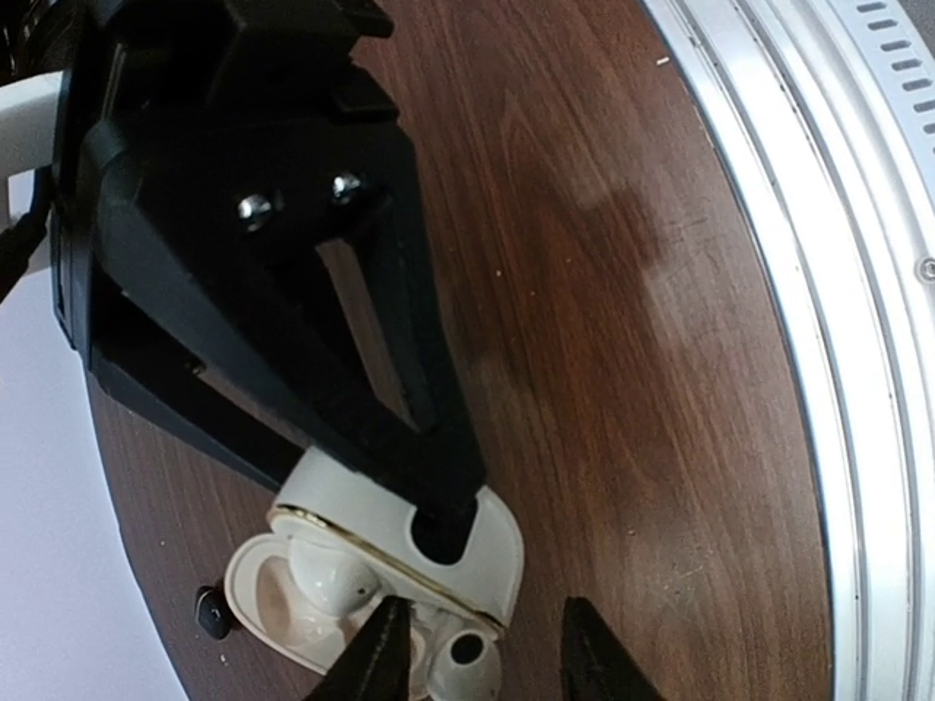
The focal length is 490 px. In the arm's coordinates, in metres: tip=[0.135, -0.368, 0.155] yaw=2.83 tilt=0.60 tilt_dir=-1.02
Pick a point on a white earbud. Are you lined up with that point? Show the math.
White earbud: at (336, 580)
Spot straight below the gripper: (485, 620)
Error right in the picture: about -0.014 m
Error up in the picture: about 0.018 m
Picture right, in the arm's axes = (cos(yaw), sin(yaw)) = (cos(2.83), sin(2.83)) = (-0.952, 0.307)
Picture up, in the arm's axes = (-sin(yaw), cos(yaw)) = (-0.307, -0.952)
Move = error right * picture right + error up * picture up = -0.014 * (-0.952, 0.307) + 0.018 * (-0.307, -0.952) = (0.008, -0.021) m
Goal = tip + move = (0.135, -0.368) + (0.008, -0.021) = (0.143, -0.389) m
Length of the move = sqrt(0.008^2 + (-0.021)^2) = 0.022 m
Lined up (within 0.02 m)? 0.022 >= 0.02, so no
